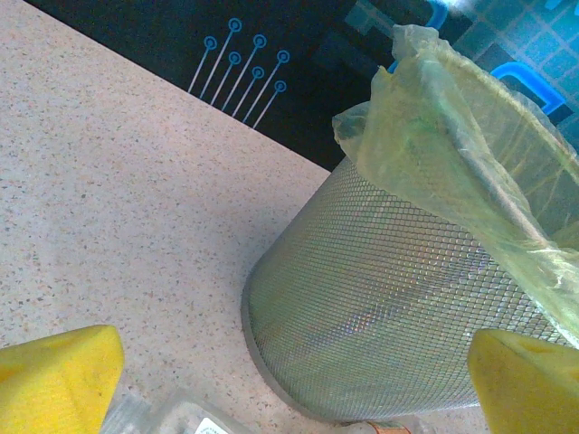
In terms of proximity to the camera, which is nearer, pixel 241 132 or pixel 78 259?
pixel 78 259

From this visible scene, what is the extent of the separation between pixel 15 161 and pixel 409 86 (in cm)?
35.3

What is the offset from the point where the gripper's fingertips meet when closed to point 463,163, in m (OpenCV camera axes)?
(0.077, -0.058, 0.064)

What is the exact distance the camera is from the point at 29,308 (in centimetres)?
27.2

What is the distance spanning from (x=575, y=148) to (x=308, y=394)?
554mm

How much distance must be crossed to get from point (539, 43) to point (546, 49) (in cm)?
1.4

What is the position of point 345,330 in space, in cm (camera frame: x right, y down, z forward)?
(3.9, 8.0, 24.6)

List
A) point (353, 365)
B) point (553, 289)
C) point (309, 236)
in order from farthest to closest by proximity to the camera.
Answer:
point (309, 236) → point (353, 365) → point (553, 289)

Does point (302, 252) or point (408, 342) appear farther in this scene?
point (302, 252)

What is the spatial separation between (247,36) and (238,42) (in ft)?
0.048

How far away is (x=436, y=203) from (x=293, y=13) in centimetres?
37.0

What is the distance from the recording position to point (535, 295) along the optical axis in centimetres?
15.0

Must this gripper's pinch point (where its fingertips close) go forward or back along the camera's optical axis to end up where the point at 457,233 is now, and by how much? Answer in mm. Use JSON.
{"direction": "forward", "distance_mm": 81}

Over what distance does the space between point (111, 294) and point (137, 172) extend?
14.8cm

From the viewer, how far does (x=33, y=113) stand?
366mm

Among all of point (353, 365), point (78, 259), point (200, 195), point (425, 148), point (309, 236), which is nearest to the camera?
point (425, 148)

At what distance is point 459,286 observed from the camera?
18.0cm

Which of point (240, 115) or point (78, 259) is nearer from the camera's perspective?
point (78, 259)

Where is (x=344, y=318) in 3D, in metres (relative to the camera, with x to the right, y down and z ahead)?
(0.038, 0.071, 0.244)

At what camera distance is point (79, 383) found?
3.06 inches

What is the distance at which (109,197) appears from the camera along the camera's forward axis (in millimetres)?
361

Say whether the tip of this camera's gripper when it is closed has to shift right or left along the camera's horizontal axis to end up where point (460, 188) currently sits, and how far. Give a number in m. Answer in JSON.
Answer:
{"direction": "right", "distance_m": 0.076}

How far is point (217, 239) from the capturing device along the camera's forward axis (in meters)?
0.406

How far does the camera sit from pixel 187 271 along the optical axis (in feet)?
1.192

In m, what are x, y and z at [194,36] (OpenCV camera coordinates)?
(-0.126, -0.241, 0.467)

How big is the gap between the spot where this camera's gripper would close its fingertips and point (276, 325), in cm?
22.8

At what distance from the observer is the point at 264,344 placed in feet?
1.071
